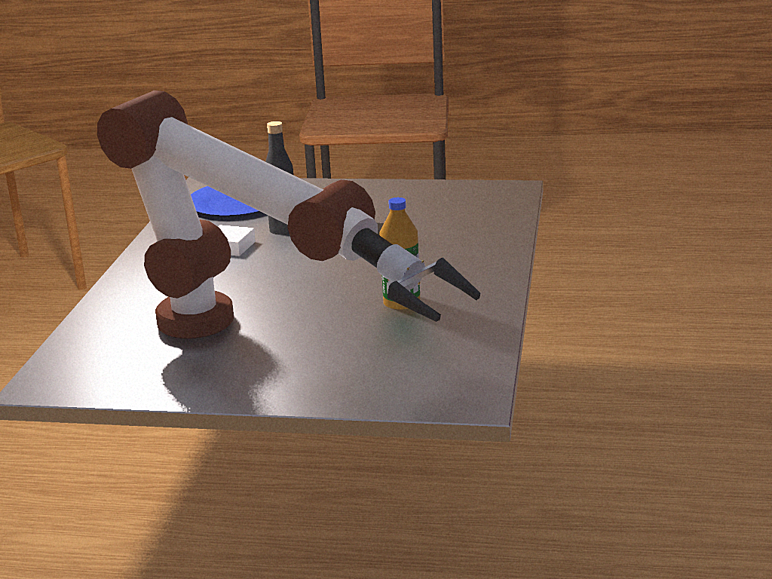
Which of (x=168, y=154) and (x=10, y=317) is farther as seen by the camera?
(x=10, y=317)

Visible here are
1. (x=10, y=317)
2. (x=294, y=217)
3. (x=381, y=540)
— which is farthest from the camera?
(x=10, y=317)

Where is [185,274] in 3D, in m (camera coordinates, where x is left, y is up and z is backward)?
(0.341, 0.026, -2.138)

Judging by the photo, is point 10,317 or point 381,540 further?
point 10,317

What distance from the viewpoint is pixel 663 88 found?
495.2 centimetres

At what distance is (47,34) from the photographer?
499.2 centimetres

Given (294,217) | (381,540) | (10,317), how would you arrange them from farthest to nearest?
1. (10,317)
2. (381,540)
3. (294,217)

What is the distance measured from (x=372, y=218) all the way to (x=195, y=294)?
1.158 feet

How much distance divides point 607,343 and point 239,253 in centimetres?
127.8

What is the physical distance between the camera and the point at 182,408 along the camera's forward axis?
197.3cm

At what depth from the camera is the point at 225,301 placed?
2.24 metres

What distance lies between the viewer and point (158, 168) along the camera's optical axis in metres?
2.12

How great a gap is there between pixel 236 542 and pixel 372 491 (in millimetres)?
334

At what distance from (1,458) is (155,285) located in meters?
1.06

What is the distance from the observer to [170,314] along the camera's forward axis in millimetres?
2204

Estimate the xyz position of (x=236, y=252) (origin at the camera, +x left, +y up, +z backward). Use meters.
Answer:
(0.300, 0.073, -2.517)

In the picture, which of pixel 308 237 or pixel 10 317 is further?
pixel 10 317

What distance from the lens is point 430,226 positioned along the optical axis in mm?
2615

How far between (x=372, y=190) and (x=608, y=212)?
1646 millimetres

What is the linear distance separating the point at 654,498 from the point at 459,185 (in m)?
0.81

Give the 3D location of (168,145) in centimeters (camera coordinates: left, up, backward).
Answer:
(36.2, 24.0, -209.0)

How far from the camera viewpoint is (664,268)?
382.9 cm

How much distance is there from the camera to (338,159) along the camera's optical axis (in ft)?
16.11
